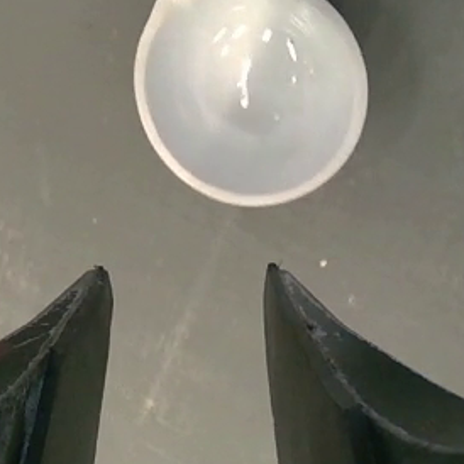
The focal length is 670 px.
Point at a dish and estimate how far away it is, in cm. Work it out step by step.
Position in the image: (249, 85)
Endpoints: (134, 88), (368, 88)
Apparent size = 368 - 134 = 234 px
Real size ≈ 6.5 cm
Depth = focal length * real size / apparent size = 670 * 6.5 / 234 = 18.6 cm
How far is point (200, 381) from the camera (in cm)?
25.9
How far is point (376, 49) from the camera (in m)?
0.189
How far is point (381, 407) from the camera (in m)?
0.076
